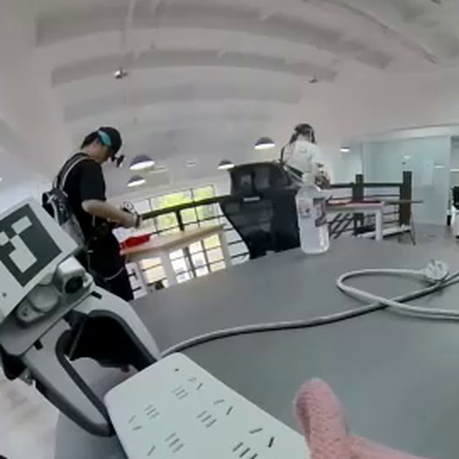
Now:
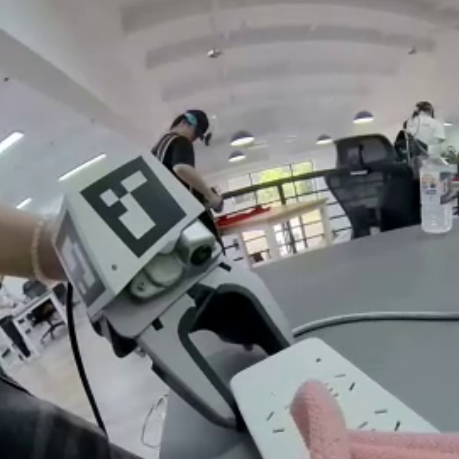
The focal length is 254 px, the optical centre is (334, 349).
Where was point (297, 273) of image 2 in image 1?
[183, 298]
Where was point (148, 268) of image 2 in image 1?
[30, 296]
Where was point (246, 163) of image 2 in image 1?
[146, 187]
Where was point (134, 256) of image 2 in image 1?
[19, 286]
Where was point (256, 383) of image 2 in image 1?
[126, 397]
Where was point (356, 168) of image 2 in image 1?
[249, 194]
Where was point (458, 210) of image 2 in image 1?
[352, 231]
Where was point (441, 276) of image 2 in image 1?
[307, 291]
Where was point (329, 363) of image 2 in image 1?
[185, 373]
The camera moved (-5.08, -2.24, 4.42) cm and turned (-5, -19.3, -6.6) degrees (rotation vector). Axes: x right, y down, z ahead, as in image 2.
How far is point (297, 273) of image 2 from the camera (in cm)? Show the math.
In image 1: (183, 298)
Lens distortion: too large to triangulate
Estimated depth: about 47.4 cm
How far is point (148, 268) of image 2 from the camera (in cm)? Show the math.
In image 1: (30, 296)
Lens distortion: too large to triangulate
Estimated depth: about 14.8 cm
